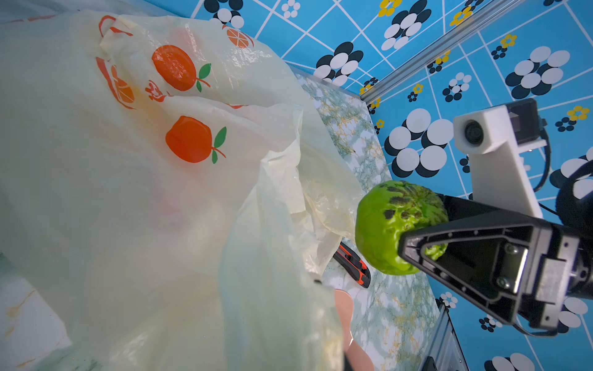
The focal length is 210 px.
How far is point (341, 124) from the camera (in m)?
0.590
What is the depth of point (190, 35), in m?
0.239
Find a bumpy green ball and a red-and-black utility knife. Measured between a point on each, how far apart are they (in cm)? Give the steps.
Bumpy green ball: at (400, 206), depth ≈ 14.9 cm
Red-and-black utility knife: at (344, 255), depth ≈ 41.2 cm
Offset in the image plane ≈ 13.2 cm
Depth offset = 41.2 - 14.9 = 26.3 cm
Distance = √(offset in the image plane² + depth offset²) = √(13.2² + 26.3²) = 29.4 cm
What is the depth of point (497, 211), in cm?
14.7
